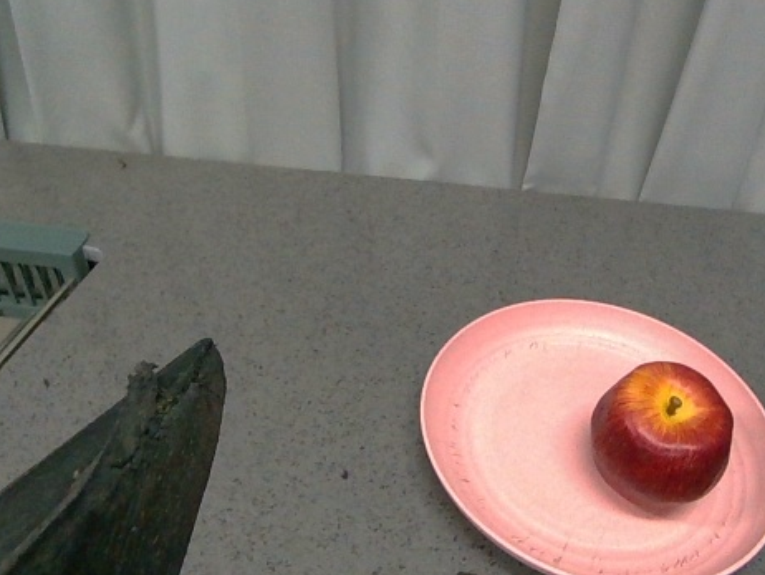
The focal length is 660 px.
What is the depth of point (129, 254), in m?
0.600
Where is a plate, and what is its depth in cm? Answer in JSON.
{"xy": [515, 386], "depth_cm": 47.5}
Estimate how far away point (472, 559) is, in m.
0.368
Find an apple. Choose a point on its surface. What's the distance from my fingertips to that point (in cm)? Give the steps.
Where the fingertips would meet: pixel (498, 360), depth ≈ 10.2 cm
Apple: pixel (661, 425), depth ≈ 36.5 cm
Forward = object depth − fingertip depth = 36.5 − 10.2 = 26.3 cm
Right of the fingertips ≈ 11.7 cm
Down from the fingertips ≈ 8.4 cm
Distance = √(forward² + right² + down²) = √(26.3² + 11.7² + 8.4²) = 30.0 cm
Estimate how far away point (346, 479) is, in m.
0.408
